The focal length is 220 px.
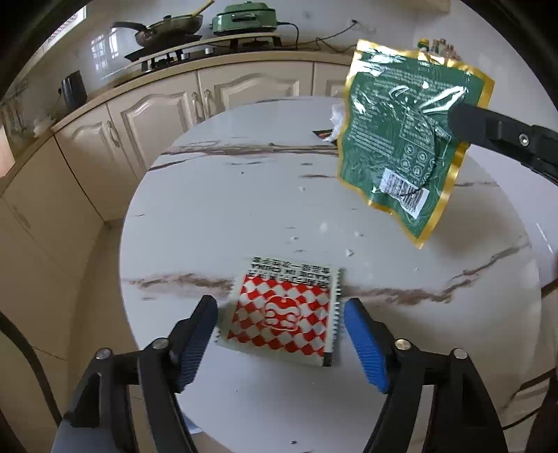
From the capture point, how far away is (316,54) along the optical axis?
593 millimetres

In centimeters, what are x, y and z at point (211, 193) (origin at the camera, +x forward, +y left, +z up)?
(23.8, 7.8, 5.5)

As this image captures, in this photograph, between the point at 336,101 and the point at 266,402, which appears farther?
the point at 336,101

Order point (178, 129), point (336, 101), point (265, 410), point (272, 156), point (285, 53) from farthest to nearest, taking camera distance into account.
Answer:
1. point (178, 129)
2. point (285, 53)
3. point (336, 101)
4. point (272, 156)
5. point (265, 410)

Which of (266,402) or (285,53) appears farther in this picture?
(285,53)

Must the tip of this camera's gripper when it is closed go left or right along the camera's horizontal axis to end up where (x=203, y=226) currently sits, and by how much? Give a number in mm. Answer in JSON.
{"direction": "left", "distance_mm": 76}

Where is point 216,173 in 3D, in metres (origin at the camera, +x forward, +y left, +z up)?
(0.261, 0.080, 0.087)

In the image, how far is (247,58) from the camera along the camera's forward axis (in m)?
0.589

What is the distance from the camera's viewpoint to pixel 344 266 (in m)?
0.184

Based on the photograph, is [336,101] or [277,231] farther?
[336,101]

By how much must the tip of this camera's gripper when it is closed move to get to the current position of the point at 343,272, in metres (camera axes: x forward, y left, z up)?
(0.050, -0.053, 0.009)

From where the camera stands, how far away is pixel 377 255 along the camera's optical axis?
19.1cm

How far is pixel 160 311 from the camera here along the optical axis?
16.0 centimetres

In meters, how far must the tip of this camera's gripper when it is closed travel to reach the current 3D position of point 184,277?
0.095

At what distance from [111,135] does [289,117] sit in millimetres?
934

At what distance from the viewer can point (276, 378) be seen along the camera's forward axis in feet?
0.445

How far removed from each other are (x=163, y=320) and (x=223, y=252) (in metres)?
0.080

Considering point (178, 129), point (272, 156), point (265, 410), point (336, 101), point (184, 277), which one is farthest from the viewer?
point (178, 129)

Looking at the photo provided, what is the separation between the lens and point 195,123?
2.597 ft

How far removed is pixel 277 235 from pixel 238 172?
0.110m

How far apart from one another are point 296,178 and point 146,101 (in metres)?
0.864

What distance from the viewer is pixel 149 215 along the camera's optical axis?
22.1cm

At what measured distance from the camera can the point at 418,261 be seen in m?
0.188

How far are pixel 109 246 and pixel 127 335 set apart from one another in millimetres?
588

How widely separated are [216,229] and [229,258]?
3.7 cm

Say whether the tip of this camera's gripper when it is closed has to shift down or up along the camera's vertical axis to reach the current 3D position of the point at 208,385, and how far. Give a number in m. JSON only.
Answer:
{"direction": "down", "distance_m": 0.070}

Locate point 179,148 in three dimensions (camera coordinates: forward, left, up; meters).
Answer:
(0.305, 0.161, 0.150)
